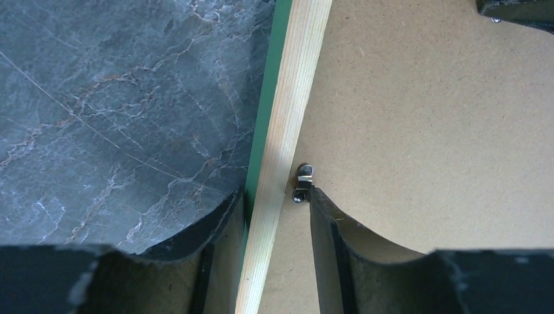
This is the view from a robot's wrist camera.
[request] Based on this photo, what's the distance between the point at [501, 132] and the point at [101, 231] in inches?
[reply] That's roughly 9.2 inches.
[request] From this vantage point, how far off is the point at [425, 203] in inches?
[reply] Somewhere near 7.2 inches.
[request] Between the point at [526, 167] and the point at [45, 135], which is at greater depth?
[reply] Looks like the point at [526, 167].
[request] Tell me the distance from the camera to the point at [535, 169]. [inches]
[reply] About 7.8 inches from the camera.
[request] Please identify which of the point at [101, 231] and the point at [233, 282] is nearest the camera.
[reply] Should be the point at [233, 282].
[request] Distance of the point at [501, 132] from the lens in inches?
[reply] Roughly 6.8 inches from the viewpoint.
